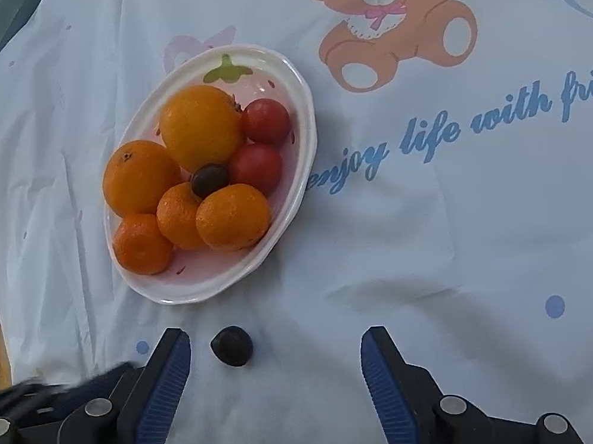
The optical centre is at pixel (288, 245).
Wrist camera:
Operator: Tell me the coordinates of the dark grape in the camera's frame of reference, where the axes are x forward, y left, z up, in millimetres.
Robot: 210, 26, -62
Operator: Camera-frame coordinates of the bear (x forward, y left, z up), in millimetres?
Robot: 196, -76, 143
